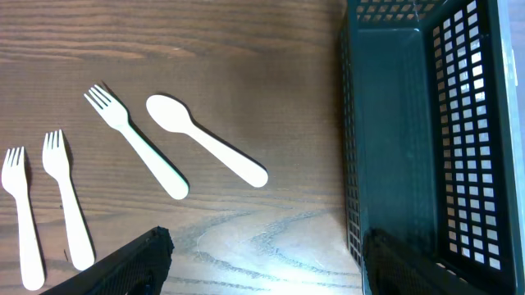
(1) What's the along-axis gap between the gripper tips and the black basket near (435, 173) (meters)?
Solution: Approximately 0.183 m.
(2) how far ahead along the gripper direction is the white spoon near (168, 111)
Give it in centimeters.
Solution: Approximately 22.1 cm.
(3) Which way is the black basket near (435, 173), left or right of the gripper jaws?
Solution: Right.
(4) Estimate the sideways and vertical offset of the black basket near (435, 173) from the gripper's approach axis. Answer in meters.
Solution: Right by 0.192 m, then down by 0.084 m.
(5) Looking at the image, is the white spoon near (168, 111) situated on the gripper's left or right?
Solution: Left.
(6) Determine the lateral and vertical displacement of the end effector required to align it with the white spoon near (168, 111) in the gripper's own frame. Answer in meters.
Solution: Left by 0.109 m, then down by 0.024 m.
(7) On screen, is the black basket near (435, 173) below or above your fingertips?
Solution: Above.
